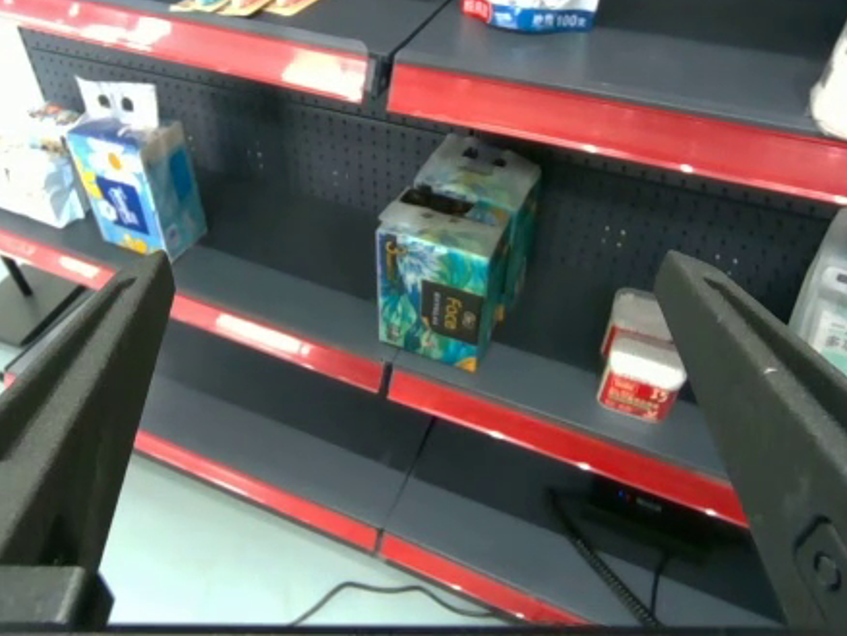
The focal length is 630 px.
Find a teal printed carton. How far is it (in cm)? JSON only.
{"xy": [438, 246], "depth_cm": 67.4}
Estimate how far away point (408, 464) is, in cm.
110.3
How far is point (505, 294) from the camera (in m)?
0.801
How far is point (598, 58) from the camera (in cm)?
51.1
